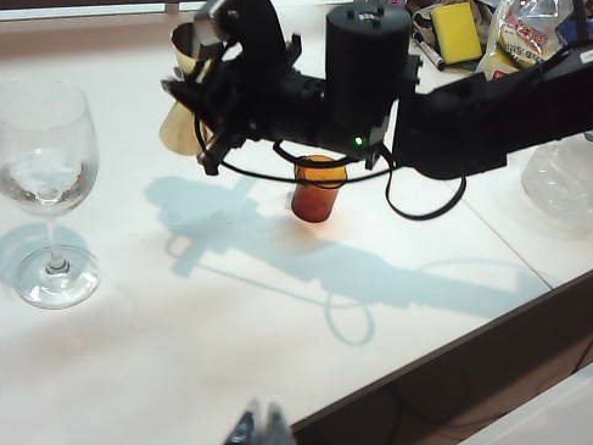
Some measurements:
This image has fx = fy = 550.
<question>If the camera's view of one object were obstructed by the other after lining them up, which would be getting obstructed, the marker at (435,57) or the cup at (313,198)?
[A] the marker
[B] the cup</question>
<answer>A</answer>
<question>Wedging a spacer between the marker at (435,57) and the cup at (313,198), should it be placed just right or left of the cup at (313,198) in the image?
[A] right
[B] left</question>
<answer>A</answer>
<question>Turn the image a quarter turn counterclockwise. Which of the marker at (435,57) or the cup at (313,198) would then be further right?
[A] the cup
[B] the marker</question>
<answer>A</answer>
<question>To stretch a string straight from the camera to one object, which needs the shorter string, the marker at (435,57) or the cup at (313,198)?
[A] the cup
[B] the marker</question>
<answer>A</answer>
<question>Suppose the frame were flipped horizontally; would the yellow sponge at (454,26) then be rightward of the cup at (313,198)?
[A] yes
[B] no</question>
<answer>B</answer>
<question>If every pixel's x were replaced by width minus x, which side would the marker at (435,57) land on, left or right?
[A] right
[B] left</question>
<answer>B</answer>
